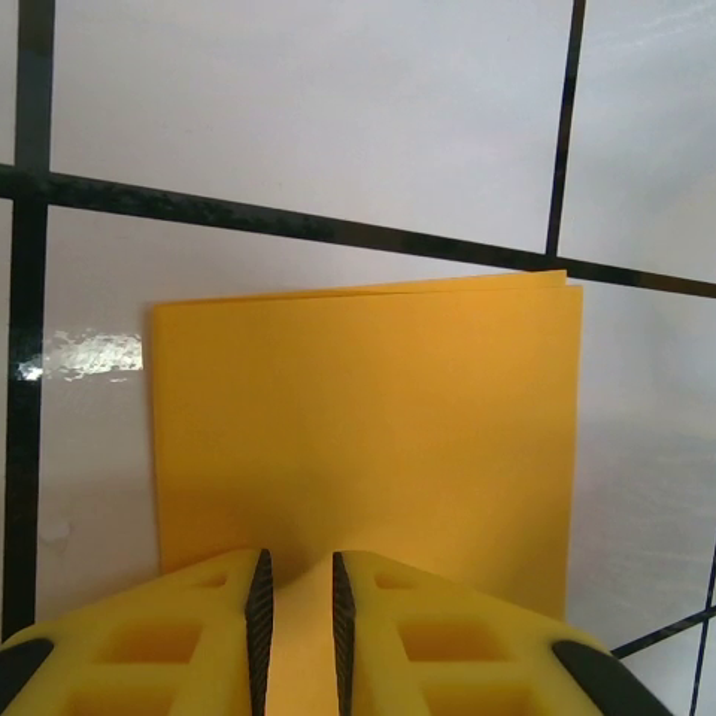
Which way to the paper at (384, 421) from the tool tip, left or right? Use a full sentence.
The side of the gripper that the paper at (384, 421) is on is the right.

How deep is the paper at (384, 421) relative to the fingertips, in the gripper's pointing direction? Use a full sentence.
Along where the gripper points, the separation between its tips and the paper at (384, 421) is 20 millimeters.

